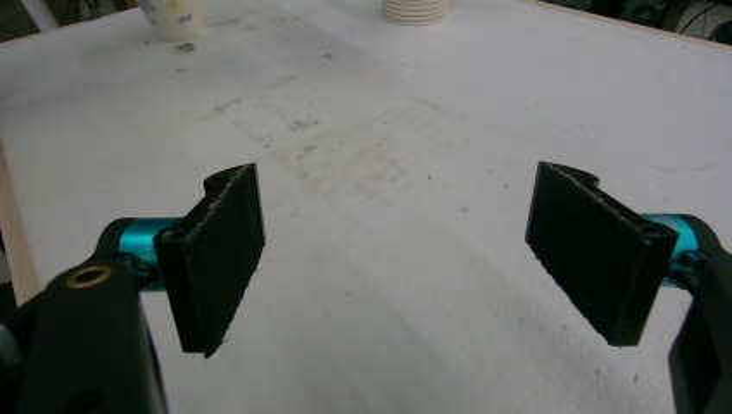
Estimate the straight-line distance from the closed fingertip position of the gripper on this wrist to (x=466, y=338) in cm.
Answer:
7.2

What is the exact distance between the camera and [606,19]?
0.382 metres

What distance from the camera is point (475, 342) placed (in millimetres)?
155

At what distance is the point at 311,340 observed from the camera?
15.9 cm

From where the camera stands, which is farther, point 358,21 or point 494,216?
point 358,21

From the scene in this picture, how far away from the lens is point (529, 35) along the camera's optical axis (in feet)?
1.181

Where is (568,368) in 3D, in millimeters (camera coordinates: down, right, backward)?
(63, 80, -146)

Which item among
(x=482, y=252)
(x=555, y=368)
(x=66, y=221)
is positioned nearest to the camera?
(x=555, y=368)

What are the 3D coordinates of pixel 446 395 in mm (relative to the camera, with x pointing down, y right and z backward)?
(71, 31, -141)

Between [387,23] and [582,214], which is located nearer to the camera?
[582,214]

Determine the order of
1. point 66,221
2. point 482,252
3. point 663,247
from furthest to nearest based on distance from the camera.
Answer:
point 66,221, point 482,252, point 663,247

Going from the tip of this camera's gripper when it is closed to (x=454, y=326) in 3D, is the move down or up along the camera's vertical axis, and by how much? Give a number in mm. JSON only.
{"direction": "down", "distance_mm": 43}

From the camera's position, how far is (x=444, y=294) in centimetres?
17.1

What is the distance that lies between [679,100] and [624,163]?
3.76 inches

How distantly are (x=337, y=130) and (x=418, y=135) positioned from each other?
2.25 inches

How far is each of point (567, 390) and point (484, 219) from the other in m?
0.088

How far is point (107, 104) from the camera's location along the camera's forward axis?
0.311m

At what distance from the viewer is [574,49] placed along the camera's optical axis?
0.335 m

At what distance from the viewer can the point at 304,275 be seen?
18.2 centimetres

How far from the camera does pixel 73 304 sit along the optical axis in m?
0.061

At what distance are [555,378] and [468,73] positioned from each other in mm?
248

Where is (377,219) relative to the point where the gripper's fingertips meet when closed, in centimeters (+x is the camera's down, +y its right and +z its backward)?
(-0.2, -0.2, -9.2)

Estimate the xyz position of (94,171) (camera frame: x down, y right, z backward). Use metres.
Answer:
(-0.024, -0.181, -0.249)

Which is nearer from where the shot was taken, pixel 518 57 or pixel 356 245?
pixel 356 245

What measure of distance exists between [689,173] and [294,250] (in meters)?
0.231

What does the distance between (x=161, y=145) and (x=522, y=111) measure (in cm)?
26.0

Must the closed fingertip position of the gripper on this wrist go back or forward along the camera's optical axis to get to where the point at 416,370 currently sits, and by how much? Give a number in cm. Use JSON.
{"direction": "forward", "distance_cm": 3.6}
